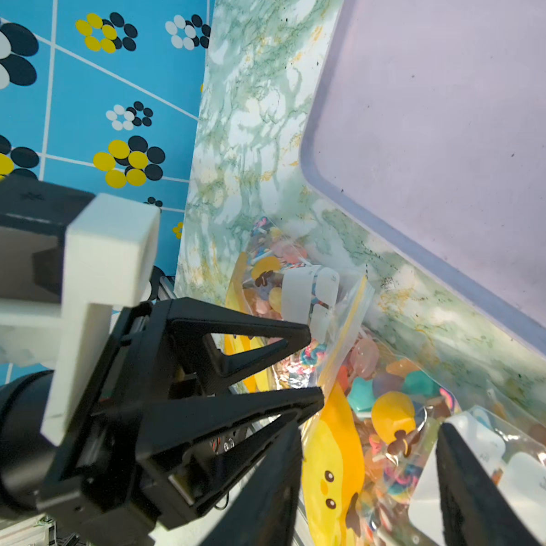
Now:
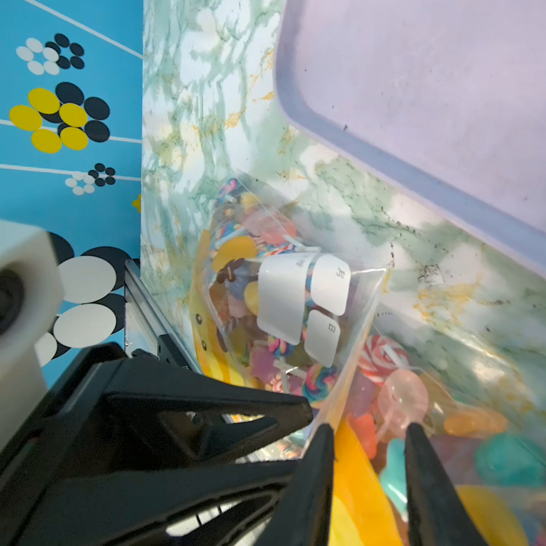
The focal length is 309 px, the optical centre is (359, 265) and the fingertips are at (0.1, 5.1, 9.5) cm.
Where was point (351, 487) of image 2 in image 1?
[329, 407]
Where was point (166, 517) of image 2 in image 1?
[232, 423]
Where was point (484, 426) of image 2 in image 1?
[407, 366]
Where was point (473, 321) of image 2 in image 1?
[409, 311]
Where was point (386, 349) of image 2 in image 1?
[360, 330]
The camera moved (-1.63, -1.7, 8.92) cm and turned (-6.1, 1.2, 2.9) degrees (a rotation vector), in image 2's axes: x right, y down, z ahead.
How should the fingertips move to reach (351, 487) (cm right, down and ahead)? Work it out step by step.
In image 1: (329, 407)
Lens distortion: small
With the camera's turn undone = (329, 407) rotated by (6.1, -1.2, -2.9) degrees = (330, 371)
Shift in y = 371 − 487 = -116 px
Pixels from centre = 371 − 265 = 106 px
Depth = (focal length × move down − pixels from centre × move ahead) / shift = (309 × (-1.7) − 106 × 8.92) / (-116) = (-525.3 − 945.52) / (-116) = -1470.82 / (-116) = 12.7 cm
Right of the camera ≈ -0.3 cm
Down from the camera ≈ 8.6 cm
Offset = (right, down, depth) − fingertips = (-0.3, 8.6, 12.7) − (0.1, 5.1, 9.5) = (-0.4, 3.5, 3.2) cm
Between the fingers? no
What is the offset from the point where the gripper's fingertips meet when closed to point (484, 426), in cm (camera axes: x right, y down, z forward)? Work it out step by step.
In image 1: (407, 366)
Lens distortion: small
With the camera's turn undone = (407, 366) rotated by (6.1, -1.2, -2.9) degrees = (403, 328)
Shift in y = 328 − 426 = -98 px
Pixels from centre = 328 − 265 = 63 px
Depth = (focal length × move down − pixels from centre × move ahead) / shift = (309 × (-1.7) − 63 × 8.92) / (-98) = (-525.3 − 561.96) / (-98) = -1087.26 / (-98) = 11.1 cm
Right of the camera ≈ 4.5 cm
Down from the camera ≈ 5.4 cm
Offset = (right, down, depth) − fingertips = (4.5, 5.4, 11.1) − (0.1, 5.1, 9.5) = (4.4, 0.3, 1.6) cm
Between the fingers? maybe
